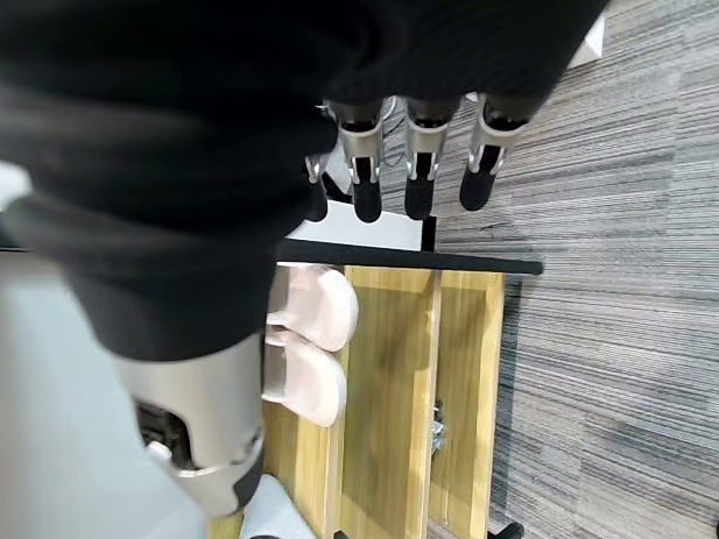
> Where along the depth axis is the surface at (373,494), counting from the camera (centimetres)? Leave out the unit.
59.6
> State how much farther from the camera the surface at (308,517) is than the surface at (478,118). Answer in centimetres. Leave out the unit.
32.3
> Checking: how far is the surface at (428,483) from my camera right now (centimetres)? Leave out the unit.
55.1
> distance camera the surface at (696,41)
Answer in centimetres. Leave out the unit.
54.2
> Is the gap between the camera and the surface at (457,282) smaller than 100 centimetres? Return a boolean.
True
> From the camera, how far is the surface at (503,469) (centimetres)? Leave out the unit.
73.1
